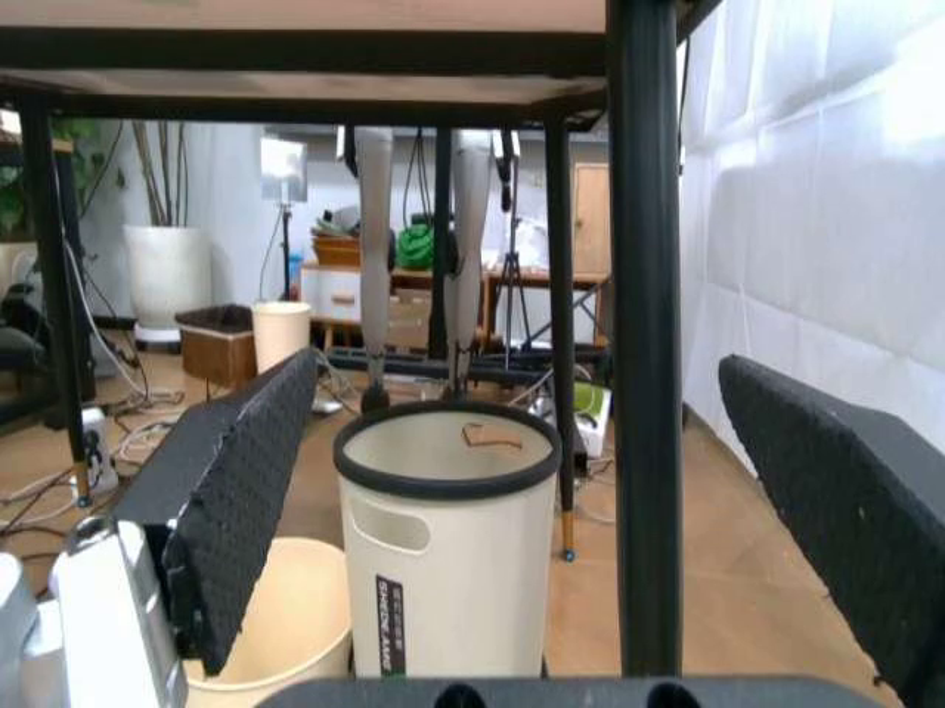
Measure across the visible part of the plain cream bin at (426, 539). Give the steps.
Actual size ≈ 18.8 cm
Edges: (344, 539), (550, 539)
Size in pixels = 550 - 344 = 206 px
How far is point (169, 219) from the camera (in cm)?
258.6
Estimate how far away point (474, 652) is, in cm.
41.0
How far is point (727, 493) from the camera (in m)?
1.418
